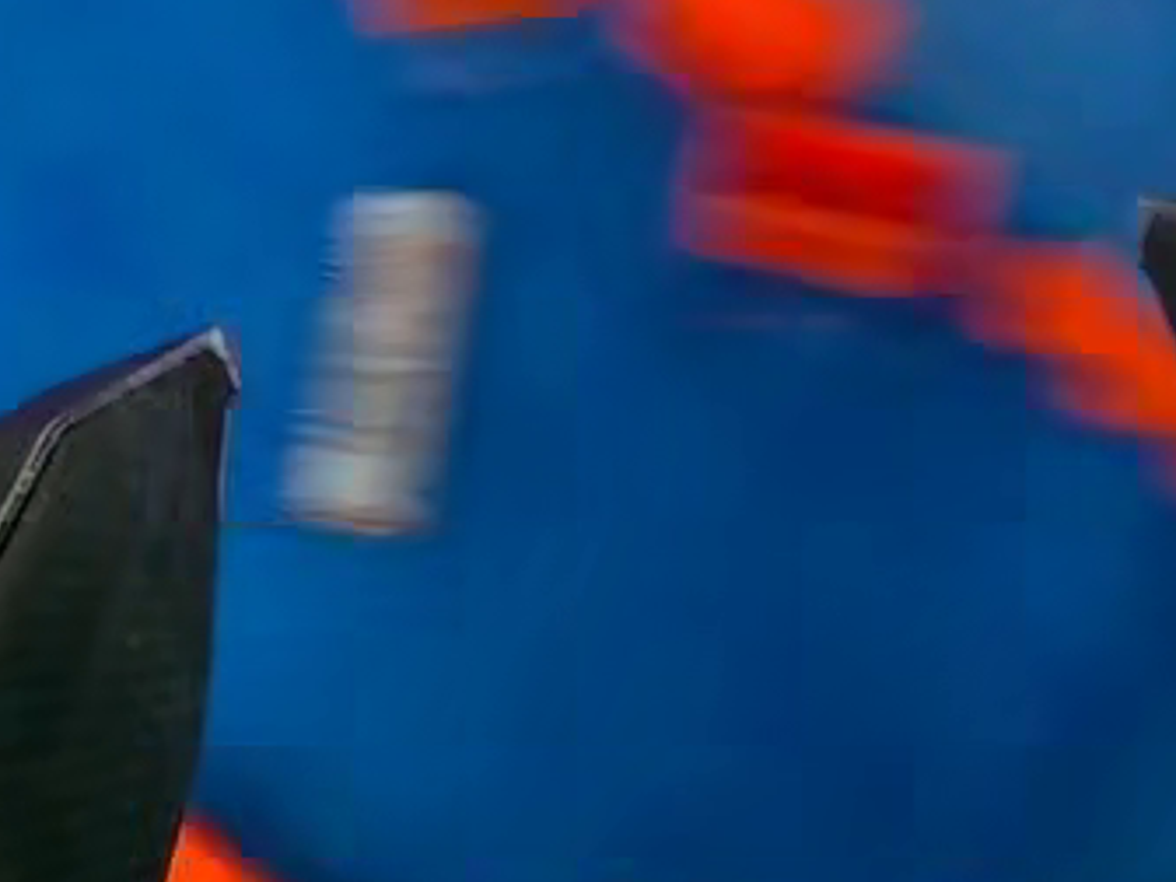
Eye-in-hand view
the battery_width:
2.0 cm.
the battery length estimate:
4.8 cm.
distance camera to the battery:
18.2 cm.
